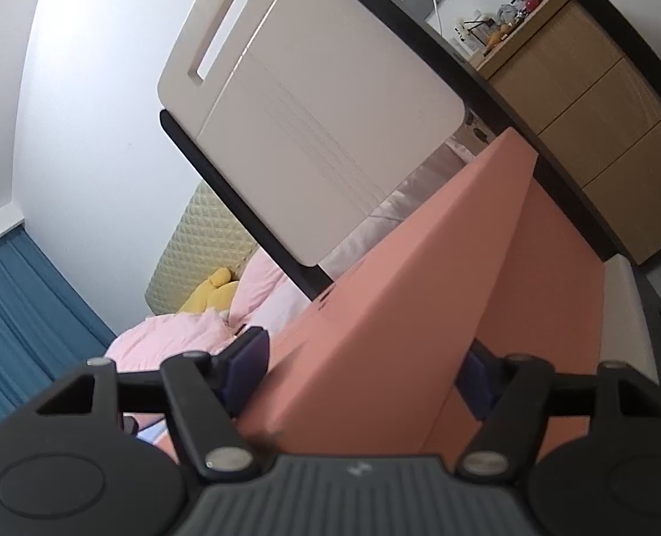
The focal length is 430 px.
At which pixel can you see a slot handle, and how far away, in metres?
(210, 72), 0.480 metres

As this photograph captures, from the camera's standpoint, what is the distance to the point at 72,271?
2.817 meters

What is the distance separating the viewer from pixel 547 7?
1.942ft

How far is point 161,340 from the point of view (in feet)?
3.693

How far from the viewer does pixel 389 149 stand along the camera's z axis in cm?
41.0

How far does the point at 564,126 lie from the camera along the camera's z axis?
0.701 meters

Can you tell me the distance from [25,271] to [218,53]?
321.7 cm

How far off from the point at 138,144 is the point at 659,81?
78.57 inches

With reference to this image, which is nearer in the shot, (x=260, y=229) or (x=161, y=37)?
(x=260, y=229)

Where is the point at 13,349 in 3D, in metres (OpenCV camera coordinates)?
(-2.284, 0.634, 2.480)

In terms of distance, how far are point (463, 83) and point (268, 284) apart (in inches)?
34.33

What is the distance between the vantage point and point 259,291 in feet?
3.818

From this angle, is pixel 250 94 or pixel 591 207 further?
pixel 250 94

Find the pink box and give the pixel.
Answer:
(414, 276)

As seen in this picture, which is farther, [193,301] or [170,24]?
[193,301]

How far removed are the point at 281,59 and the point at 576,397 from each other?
43.5 centimetres

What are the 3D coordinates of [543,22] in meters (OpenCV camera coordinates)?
(0.374, -0.429, 0.610)

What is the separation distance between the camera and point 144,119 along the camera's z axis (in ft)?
5.657

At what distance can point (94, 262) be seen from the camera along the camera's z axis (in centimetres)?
256.4
